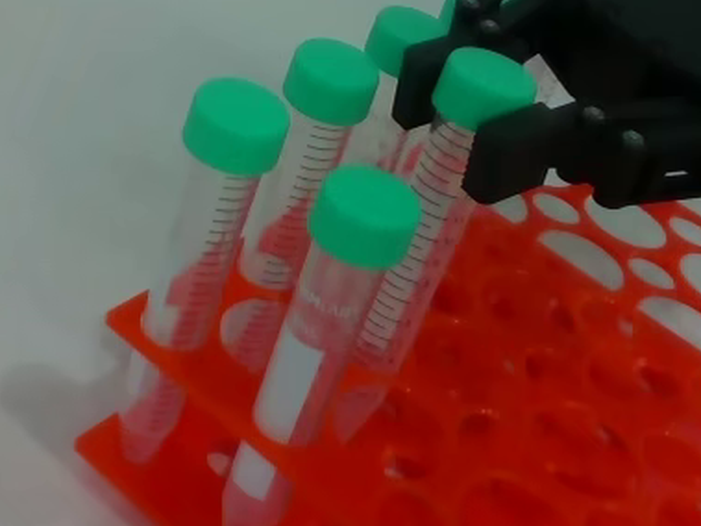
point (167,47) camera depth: 463 mm
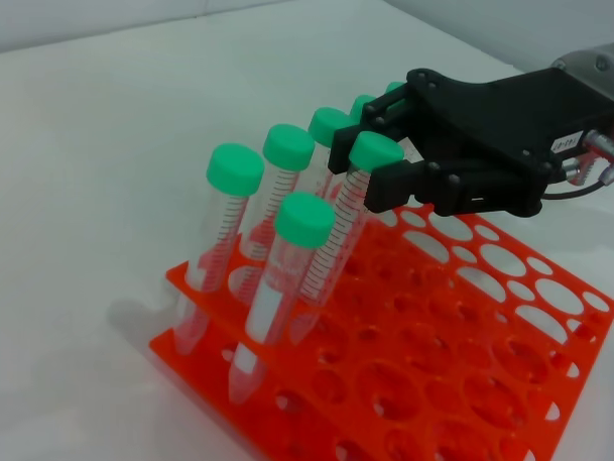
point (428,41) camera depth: 832 mm
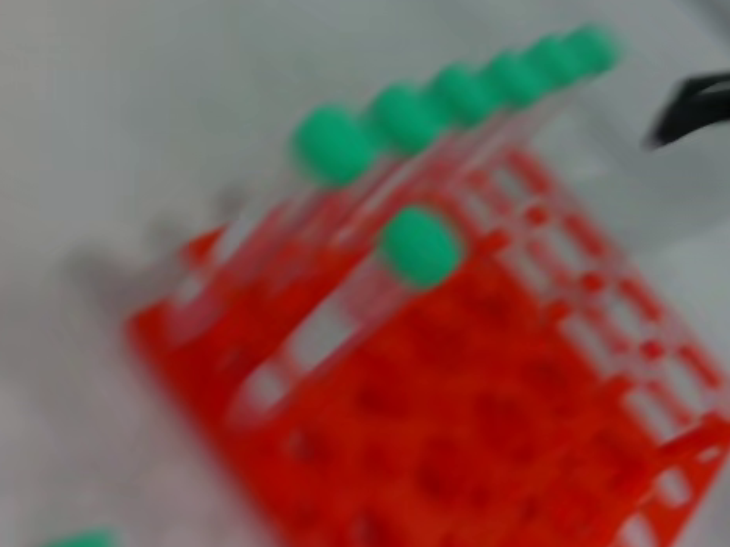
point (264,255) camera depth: 277 mm
